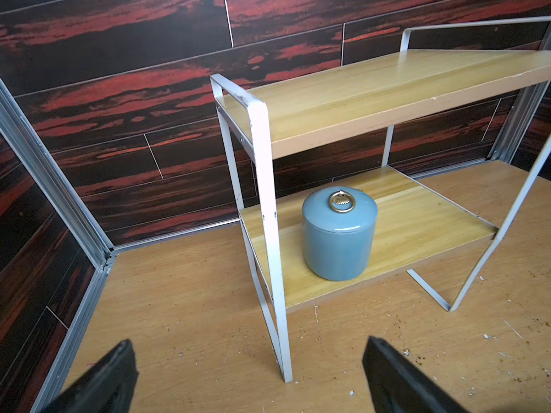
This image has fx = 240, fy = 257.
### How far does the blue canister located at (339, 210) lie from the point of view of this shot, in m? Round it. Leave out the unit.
0.23

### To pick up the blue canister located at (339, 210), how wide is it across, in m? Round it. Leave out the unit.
0.07

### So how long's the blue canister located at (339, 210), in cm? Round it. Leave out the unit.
10

